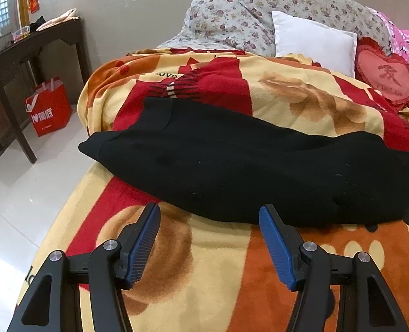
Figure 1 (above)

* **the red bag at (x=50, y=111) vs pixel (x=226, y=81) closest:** pixel (x=226, y=81)
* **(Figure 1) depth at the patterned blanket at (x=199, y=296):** 0.148 meters
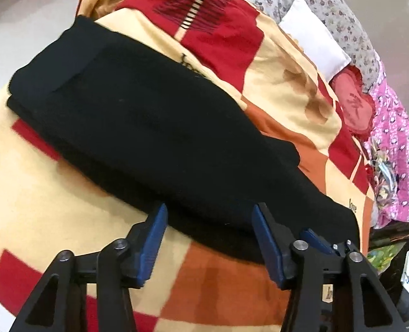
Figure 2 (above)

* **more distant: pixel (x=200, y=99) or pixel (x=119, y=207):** pixel (x=200, y=99)
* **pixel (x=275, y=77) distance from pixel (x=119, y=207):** 0.313 meters
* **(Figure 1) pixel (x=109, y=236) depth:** 0.185 meters
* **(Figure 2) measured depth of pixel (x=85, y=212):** 0.121 meters
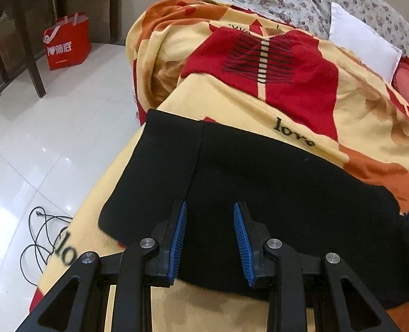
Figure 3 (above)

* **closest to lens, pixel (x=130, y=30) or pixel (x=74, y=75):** pixel (x=130, y=30)
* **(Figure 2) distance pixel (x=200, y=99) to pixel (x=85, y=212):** 0.131 meters
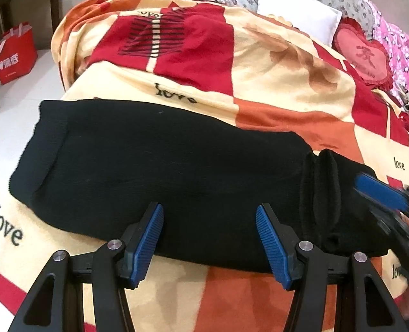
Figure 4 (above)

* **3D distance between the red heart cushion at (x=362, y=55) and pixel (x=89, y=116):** 1.042 meters
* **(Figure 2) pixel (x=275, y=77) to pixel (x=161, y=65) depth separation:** 0.150 meters
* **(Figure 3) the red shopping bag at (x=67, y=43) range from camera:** 0.904 meters
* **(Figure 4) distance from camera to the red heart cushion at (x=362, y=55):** 0.583 meters
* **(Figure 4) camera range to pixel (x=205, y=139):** 0.174 meters
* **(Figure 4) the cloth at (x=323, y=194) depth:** 0.166 meters
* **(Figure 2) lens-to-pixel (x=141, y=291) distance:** 0.123 meters
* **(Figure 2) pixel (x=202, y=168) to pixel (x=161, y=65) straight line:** 0.097 meters
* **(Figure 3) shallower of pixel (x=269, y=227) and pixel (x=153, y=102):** pixel (x=269, y=227)
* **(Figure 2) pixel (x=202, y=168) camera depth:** 0.155 meters
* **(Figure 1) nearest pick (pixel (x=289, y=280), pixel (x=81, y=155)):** pixel (x=289, y=280)
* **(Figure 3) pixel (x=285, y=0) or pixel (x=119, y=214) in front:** pixel (x=119, y=214)
